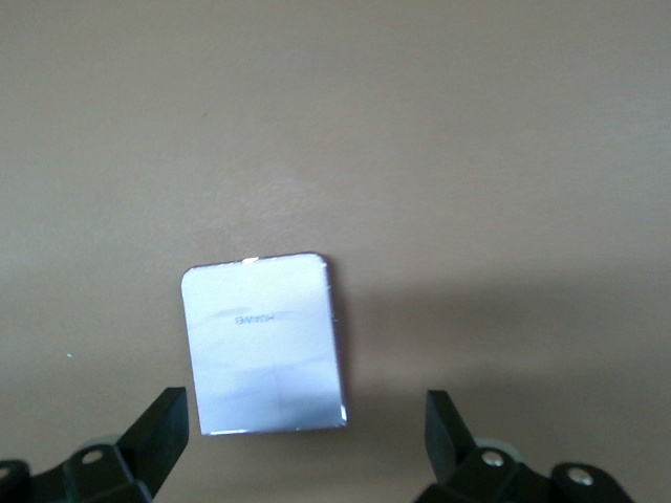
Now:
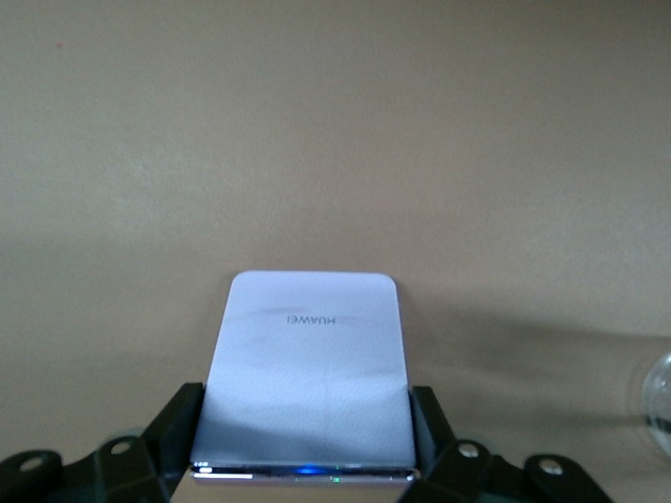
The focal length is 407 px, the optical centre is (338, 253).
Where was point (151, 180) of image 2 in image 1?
out of view
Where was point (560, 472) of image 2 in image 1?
on the gripper
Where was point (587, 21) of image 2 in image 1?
out of view
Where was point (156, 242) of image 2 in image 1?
out of view
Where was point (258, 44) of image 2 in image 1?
out of view
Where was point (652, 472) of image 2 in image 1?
out of view
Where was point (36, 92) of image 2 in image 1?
out of view
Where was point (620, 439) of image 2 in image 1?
out of view
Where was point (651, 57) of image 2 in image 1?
out of view
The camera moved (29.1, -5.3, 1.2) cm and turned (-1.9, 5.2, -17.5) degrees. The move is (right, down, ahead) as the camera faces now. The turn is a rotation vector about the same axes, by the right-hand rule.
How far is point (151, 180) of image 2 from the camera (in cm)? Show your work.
In image 1: out of view, so can't triangulate
Depth ≈ 19.9 cm
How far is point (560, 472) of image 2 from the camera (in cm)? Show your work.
In image 1: it moves with the camera, so can't triangulate
Depth ≈ 9.7 cm
